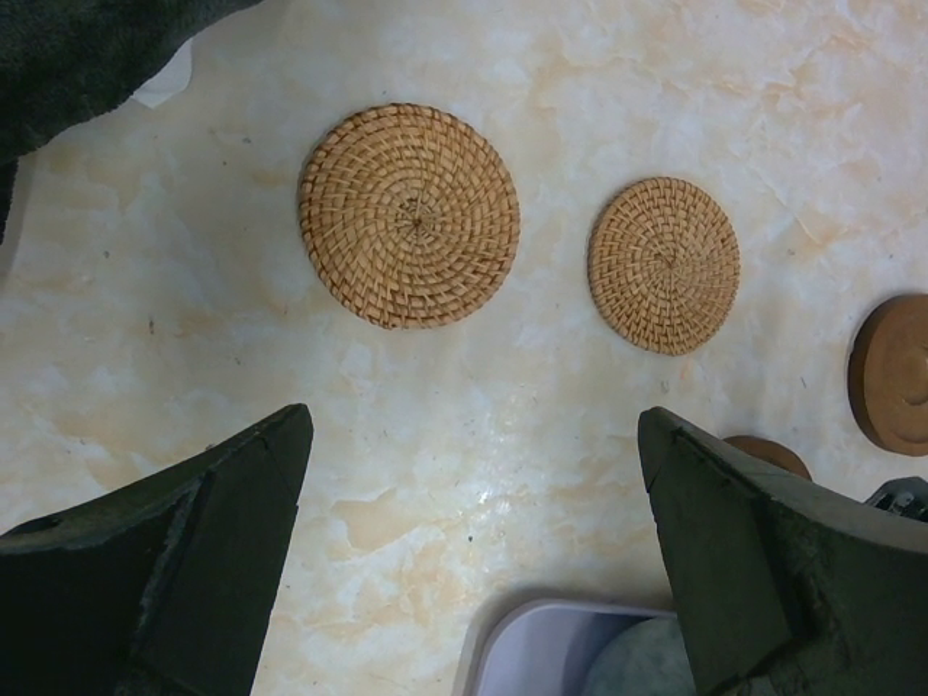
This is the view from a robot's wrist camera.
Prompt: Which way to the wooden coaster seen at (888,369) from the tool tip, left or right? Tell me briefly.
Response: Right, as far as I can tell.

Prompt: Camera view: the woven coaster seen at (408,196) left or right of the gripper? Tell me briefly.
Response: Left!

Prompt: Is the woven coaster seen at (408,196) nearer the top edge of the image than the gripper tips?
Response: Yes.

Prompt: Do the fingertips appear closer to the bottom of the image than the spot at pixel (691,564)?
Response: No.

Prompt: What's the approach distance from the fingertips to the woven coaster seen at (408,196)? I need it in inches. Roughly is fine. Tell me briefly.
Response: About 6 inches along the axis.

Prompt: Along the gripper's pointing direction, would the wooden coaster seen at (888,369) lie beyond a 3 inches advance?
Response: Yes

